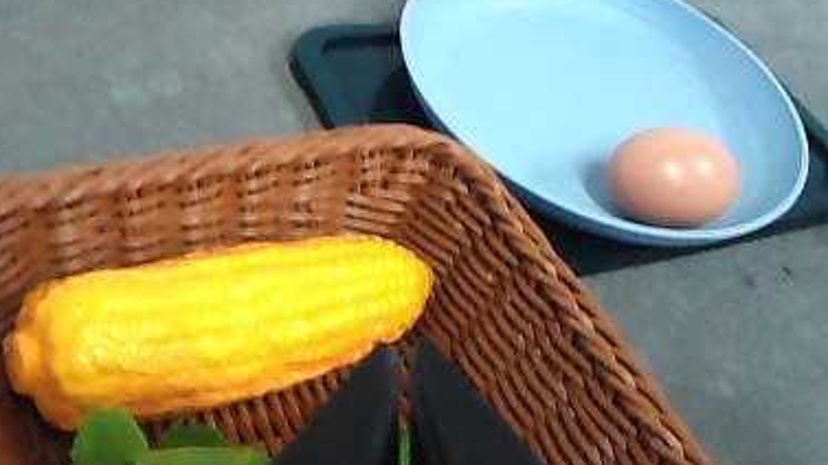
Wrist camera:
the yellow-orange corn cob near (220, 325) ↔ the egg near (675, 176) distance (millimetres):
215
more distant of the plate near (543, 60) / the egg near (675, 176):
plate
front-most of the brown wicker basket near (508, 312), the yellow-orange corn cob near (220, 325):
yellow-orange corn cob
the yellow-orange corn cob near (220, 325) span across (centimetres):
4
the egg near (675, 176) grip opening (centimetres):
6
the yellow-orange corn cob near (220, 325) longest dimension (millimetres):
132
